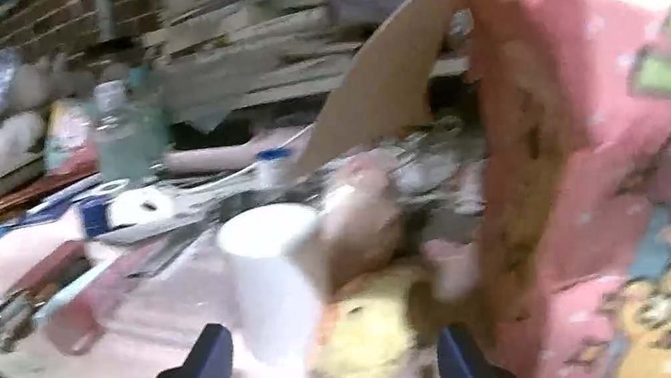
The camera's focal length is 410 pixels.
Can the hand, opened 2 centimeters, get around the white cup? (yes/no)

no

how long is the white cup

Around 6.5 centimeters, longest side.

